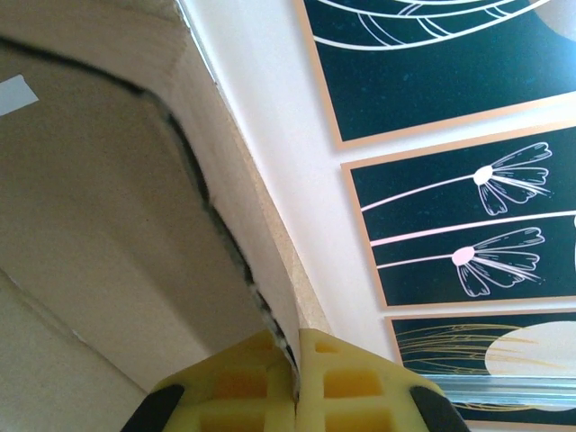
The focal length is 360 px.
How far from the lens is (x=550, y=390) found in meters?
0.711

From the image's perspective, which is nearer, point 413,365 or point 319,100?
point 319,100

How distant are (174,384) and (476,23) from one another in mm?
424

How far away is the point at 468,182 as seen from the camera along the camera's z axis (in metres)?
0.469

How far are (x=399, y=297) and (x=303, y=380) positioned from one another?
619 millimetres

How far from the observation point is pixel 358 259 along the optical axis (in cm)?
59.6

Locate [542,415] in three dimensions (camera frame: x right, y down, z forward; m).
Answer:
(0.507, 0.391, 0.699)

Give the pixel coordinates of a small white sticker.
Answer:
[16, 94]

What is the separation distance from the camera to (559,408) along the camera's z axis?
696mm

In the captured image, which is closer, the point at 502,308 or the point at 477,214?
the point at 477,214

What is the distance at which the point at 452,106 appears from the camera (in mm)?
410

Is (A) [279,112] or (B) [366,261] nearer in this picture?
(A) [279,112]

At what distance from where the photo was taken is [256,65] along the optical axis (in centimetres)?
41.8

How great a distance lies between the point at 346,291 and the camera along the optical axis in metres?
0.653

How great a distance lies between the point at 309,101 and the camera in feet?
1.430

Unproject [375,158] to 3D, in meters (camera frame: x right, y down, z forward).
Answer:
(0.119, -0.079, 0.472)

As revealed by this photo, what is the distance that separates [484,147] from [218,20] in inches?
13.71

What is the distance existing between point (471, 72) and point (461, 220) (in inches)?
8.29

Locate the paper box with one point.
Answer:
[109,198]
